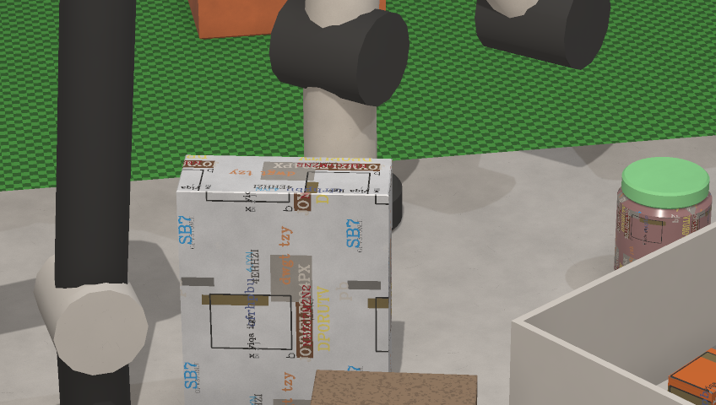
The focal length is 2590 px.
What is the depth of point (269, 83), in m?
4.509
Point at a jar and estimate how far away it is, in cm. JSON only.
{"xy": [659, 206], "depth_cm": 211.7}
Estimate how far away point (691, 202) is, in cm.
212.0
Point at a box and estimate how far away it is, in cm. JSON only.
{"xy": [282, 274], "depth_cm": 192.4}
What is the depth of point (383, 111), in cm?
440.3
